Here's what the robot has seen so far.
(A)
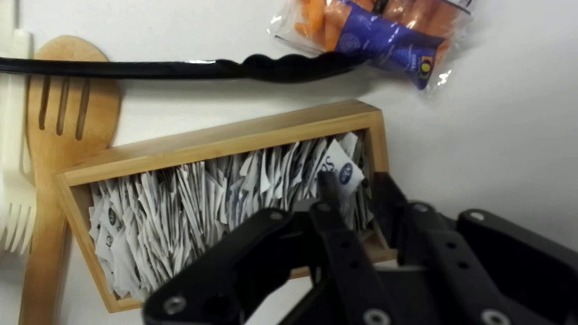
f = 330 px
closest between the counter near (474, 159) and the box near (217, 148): the box
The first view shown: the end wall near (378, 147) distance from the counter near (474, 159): 4.4 inches
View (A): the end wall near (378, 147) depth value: 6.9 inches
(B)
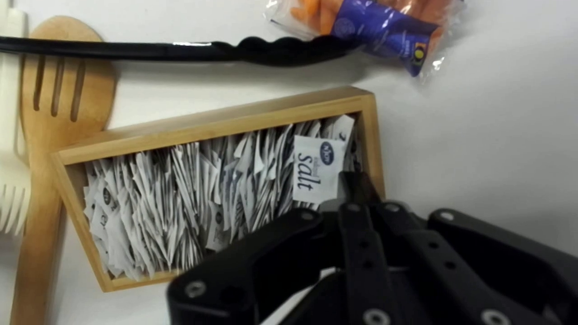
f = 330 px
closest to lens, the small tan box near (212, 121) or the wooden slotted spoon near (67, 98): the small tan box
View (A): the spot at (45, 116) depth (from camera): 8.4 inches
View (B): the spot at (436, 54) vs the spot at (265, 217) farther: the spot at (436, 54)
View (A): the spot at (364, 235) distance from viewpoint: 8.1 inches
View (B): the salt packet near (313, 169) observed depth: 7.2 inches
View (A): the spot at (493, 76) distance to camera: 8.9 inches
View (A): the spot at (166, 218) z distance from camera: 6.7 inches
